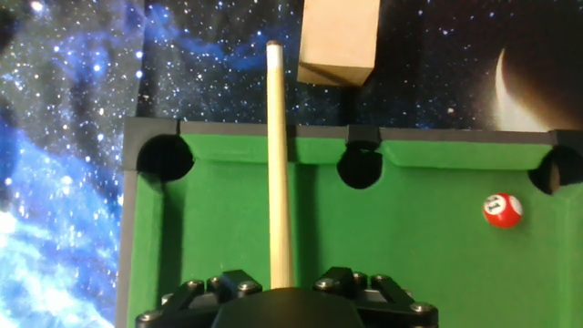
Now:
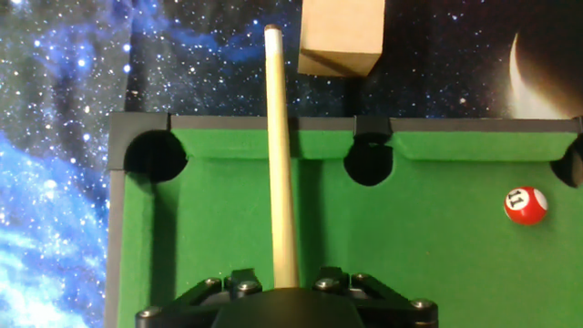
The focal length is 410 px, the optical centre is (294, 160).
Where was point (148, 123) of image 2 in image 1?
[159, 128]
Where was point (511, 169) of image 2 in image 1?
[491, 177]
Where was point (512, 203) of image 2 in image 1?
[490, 208]
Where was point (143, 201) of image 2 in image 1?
[153, 199]
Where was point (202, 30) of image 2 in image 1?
[209, 40]
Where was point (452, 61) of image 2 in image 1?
[442, 73]
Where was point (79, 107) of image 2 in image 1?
[94, 109]
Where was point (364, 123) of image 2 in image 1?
[356, 132]
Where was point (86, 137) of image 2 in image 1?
[100, 137]
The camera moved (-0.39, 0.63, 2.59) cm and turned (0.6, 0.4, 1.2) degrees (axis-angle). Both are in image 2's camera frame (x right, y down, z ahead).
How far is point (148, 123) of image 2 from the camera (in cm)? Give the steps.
Match in image 1: (159, 128)
Lens distortion: small
Corrected for the turn = (159, 128) rotated by (-0.6, -0.4, -1.2) degrees = (155, 135)
Disparity in y = 135 - 123 = 12 px
Pixels from centre = 135 - 160 = -25 px
Depth = (focal length * move down - pixels from centre * move ahead) / disparity = (410 * 0.63 - (-25) * 2.59) / 12 = (258.3 - (-64.75)) / 12 = 323.05 / 12 = 26.9 cm
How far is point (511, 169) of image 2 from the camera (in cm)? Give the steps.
Match in image 1: (491, 177)
Lens distortion: small
Corrected for the turn = (491, 177) rotated by (-0.6, -0.4, -1.2) degrees = (488, 177)
Disparity in x = 488 - 511 = -23 px
Pixels from centre = 488 - 294 = 194 px
Depth = (focal length * move right - pixels from centre * move ahead) / disparity = (410 * (-0.39) - 194 * 2.59) / (-23) = (-159.9 - 502.46) / (-23) = -662.36 / (-23) = 28.8 cm
